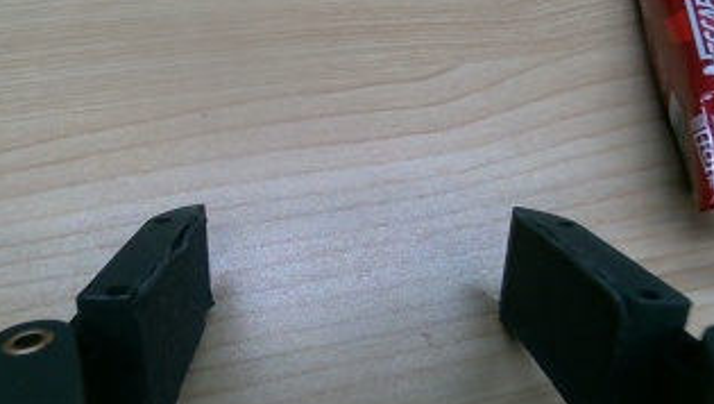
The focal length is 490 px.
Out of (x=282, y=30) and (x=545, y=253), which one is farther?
(x=282, y=30)

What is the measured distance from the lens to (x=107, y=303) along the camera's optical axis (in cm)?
5.9

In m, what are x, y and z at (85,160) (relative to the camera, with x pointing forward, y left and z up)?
(0.121, 0.070, 0.011)

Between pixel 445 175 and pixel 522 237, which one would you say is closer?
pixel 522 237

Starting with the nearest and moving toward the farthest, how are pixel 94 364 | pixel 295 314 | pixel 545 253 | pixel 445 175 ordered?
pixel 94 364 < pixel 545 253 < pixel 295 314 < pixel 445 175

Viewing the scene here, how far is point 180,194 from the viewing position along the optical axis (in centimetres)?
11.8

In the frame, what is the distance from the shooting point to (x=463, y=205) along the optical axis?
124 millimetres

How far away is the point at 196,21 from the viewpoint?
0.150 m

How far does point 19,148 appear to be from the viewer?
12.1 cm

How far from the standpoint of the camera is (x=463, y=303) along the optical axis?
0.364 ft

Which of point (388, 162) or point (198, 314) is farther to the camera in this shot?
point (388, 162)

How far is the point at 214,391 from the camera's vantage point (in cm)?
9.6

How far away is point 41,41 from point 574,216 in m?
0.158

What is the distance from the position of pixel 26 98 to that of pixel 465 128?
12.2cm

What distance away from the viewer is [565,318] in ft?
0.253

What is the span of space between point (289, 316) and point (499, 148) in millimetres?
71

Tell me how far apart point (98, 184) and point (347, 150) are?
64mm

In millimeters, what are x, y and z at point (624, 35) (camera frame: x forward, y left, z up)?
(161, -82, 52)

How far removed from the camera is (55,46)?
140 millimetres

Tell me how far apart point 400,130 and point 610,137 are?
0.187 ft

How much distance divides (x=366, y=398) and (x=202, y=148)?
0.240 ft

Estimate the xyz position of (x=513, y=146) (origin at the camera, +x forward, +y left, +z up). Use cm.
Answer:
(13.5, -4.1, 1.5)

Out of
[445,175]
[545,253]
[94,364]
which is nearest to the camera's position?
[94,364]
